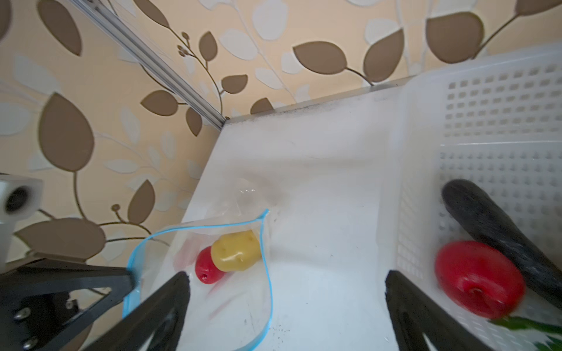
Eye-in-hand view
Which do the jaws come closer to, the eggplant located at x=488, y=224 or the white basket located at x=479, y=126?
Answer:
the eggplant
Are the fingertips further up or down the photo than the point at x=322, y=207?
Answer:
down
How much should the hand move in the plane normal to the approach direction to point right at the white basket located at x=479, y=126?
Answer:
right 9.7 inches, up 0.9 inches
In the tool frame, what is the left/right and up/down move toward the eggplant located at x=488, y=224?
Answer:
right 8.1 inches, down 1.9 inches
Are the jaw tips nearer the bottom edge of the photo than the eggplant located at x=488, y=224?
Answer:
yes
